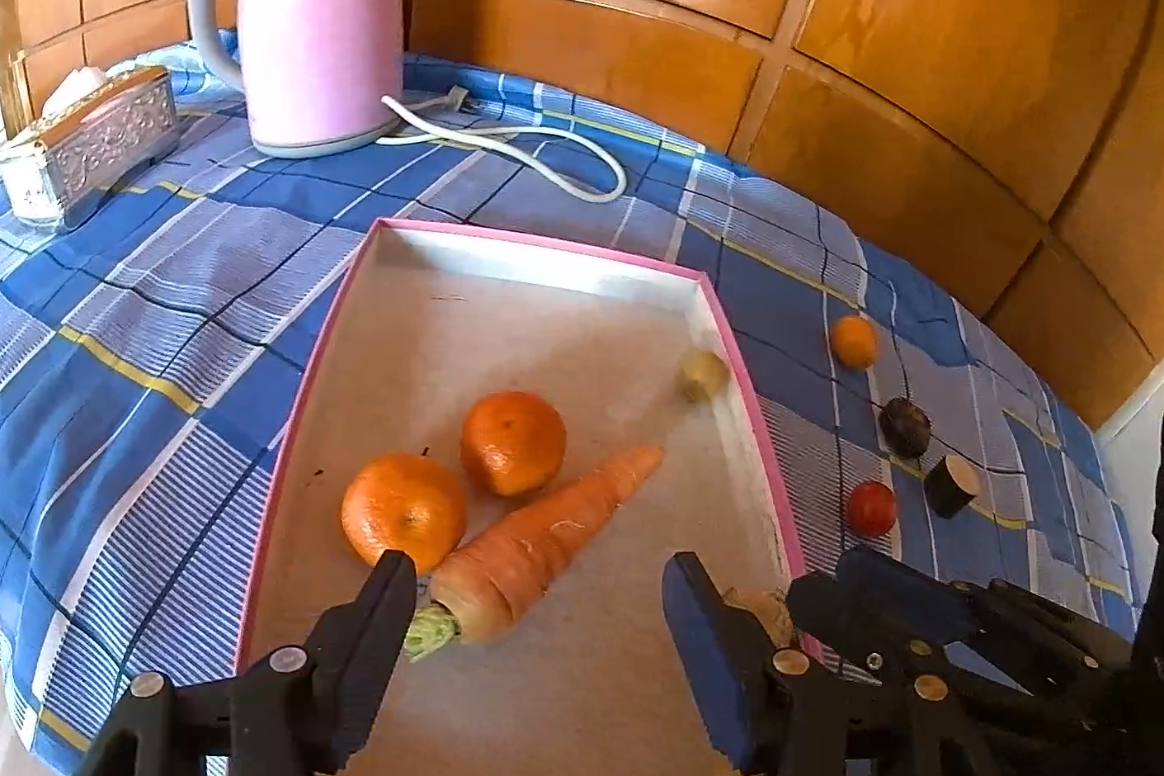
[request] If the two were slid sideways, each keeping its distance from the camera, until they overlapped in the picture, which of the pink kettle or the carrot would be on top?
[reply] The carrot.
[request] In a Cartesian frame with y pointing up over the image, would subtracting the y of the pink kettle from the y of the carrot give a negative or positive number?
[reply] Negative.
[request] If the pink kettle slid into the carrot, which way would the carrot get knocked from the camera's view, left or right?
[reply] Right.
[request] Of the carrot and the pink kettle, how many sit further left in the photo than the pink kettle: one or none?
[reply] None.
